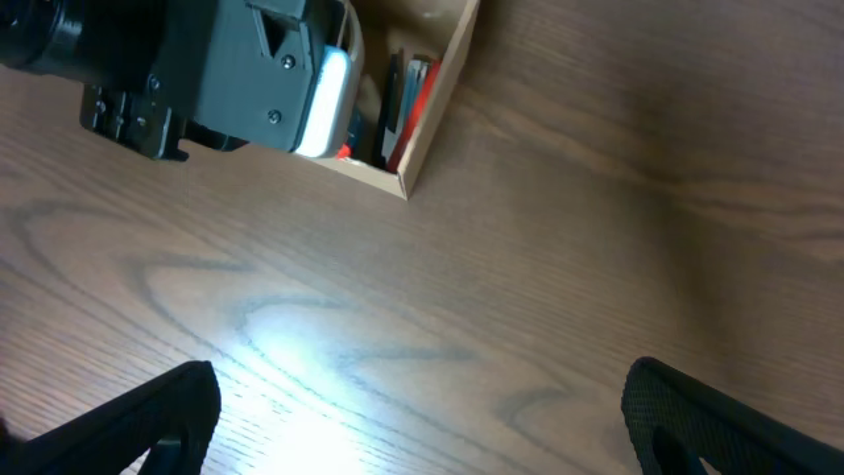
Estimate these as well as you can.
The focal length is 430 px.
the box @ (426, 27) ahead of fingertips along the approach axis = 0.305 m
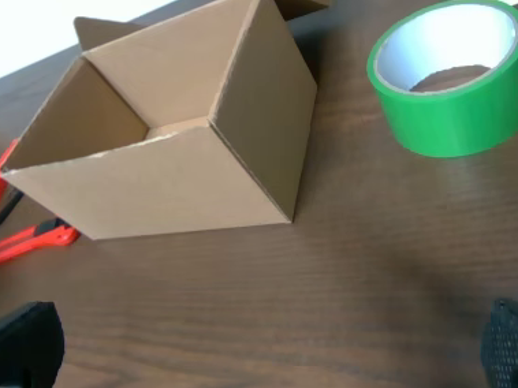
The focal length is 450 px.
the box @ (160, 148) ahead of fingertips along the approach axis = 0.158 m
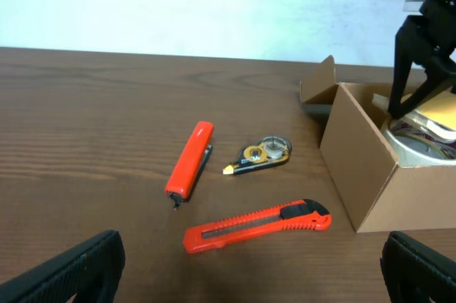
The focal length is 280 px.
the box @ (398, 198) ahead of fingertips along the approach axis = 0.136 m
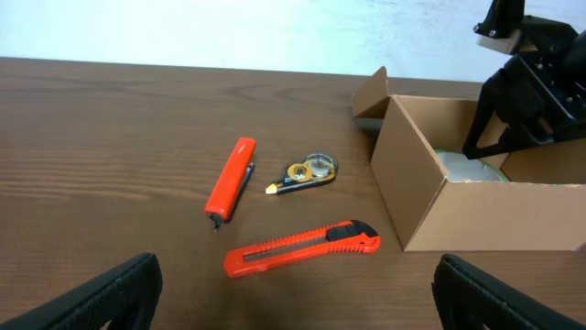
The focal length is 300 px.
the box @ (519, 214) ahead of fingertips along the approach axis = 0.140 m
